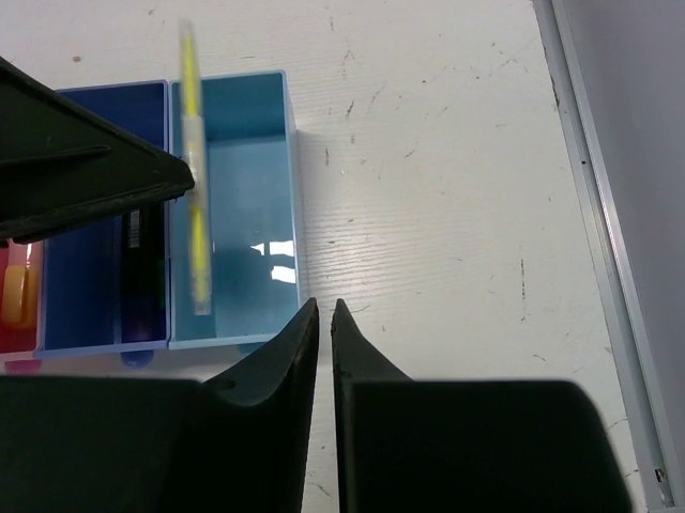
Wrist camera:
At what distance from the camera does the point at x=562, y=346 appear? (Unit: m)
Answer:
It's roughly 0.294 metres from the lens.
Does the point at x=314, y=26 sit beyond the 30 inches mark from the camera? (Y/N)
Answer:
N
